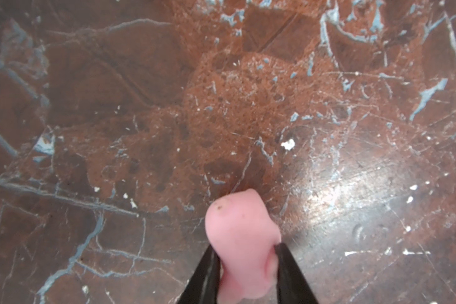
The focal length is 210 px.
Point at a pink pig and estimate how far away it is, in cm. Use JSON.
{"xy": [241, 230], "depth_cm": 8.1}
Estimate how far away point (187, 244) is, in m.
0.112
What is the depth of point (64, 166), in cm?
10.9
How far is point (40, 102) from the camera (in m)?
0.104
